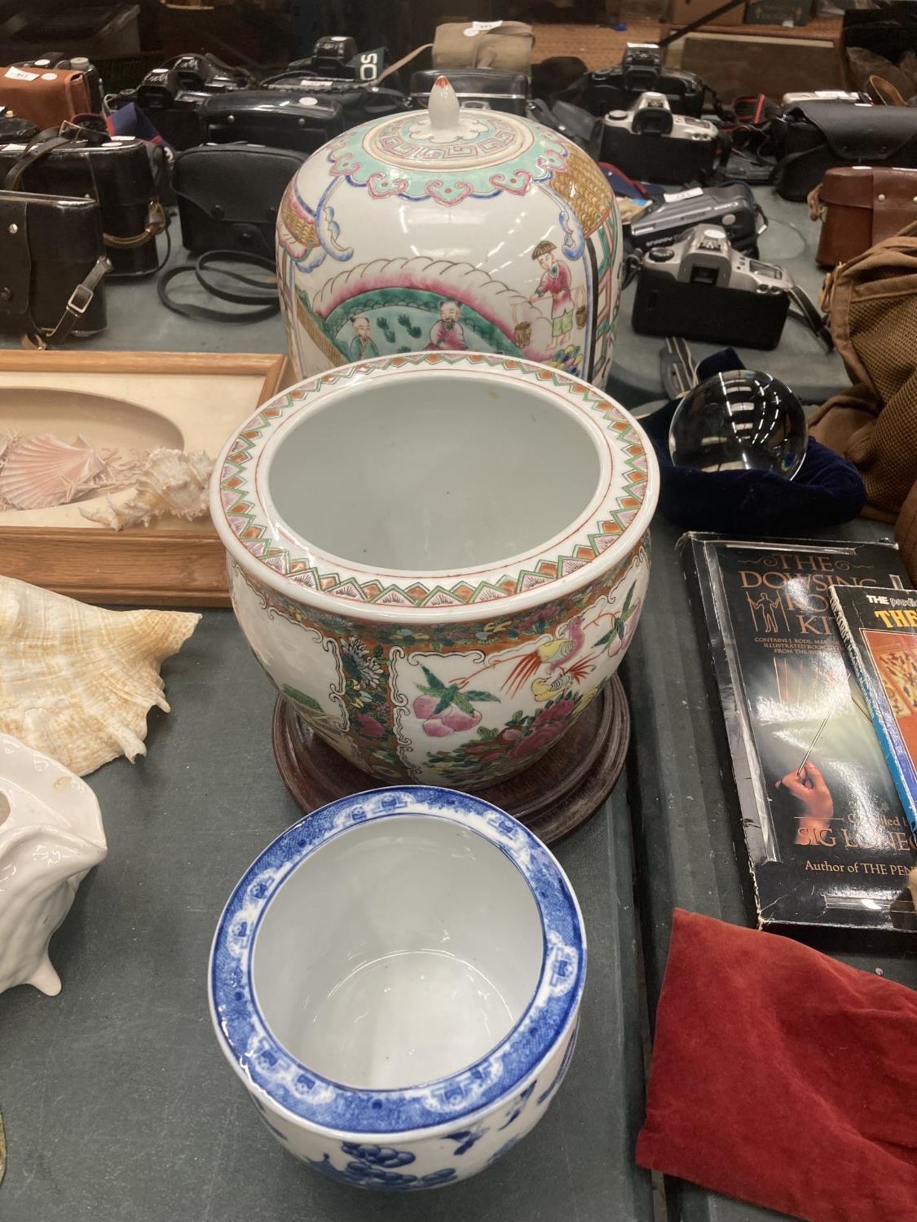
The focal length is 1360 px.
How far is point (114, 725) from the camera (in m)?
0.79
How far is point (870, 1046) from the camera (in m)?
0.64
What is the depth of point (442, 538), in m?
0.83
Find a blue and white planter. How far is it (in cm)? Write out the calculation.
Location: (437, 1105)
Endpoints: (400, 790), (400, 1189)
Apparent span = 1189 - 790 = 399 px
Physical span ≈ 16.5 cm
Depth = focal length · physical span / apparent span = 1360 · 16.5 / 399 = 56.2 cm
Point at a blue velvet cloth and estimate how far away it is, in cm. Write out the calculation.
Location: (753, 488)
Endpoints: (658, 458), (858, 512)
Apparent span = √((858 - 658)² + (512 - 458)²) = 207 px
Physical span ≈ 13.5 cm
Depth = focal length · physical span / apparent span = 1360 · 13.5 / 207 = 88.7 cm
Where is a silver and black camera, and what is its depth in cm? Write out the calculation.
Location: (712, 292)
Endpoints: (637, 280), (813, 307)
Apparent span = √((813 - 637)² + (307 - 280)²) = 178 px
Physical span ≈ 14.6 cm
Depth = focal length · physical span / apparent span = 1360 · 14.6 / 178 = 111.6 cm
